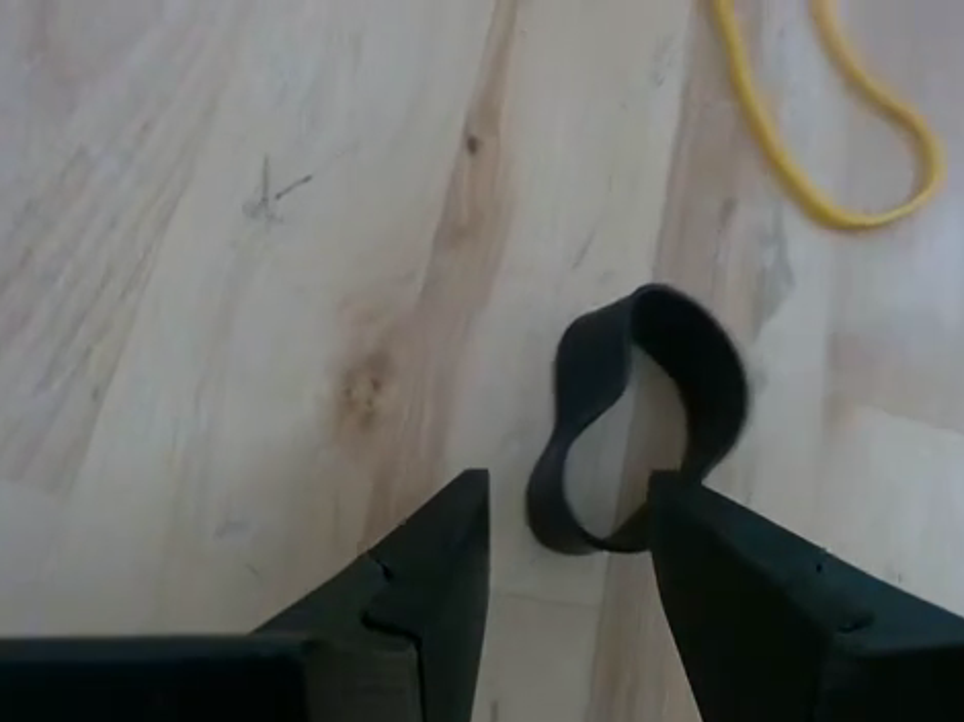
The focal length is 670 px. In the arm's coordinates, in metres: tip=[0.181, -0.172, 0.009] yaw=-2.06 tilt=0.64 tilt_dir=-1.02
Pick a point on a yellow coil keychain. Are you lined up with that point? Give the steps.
Yellow coil keychain: at (839, 218)
Spot straight below the gripper: (537, 493)
Offset right in the image ≈ 0.080 m
Offset up in the image ≈ 0.066 m
Image right, in the arm's axes = (cos(yaw), sin(yaw)) = (cos(-2.06), sin(-2.06)) = (-0.470, -0.883)
Image up, in the arm's axes = (-sin(yaw), cos(yaw)) = (0.883, -0.470)
Move = offset right × image right + offset up × image up = 0.080 × (-0.470, -0.883) + 0.066 × (0.883, -0.470) = (0.021, -0.102) m
Goal = tip + move = (0.181, -0.172) + (0.021, -0.102) = (0.202, -0.274) m
Length of the move = √(0.021² + (-0.102)²) = 0.104 m
Lined up (within 0.02 m)? 0.104 ≥ 0.02, so no
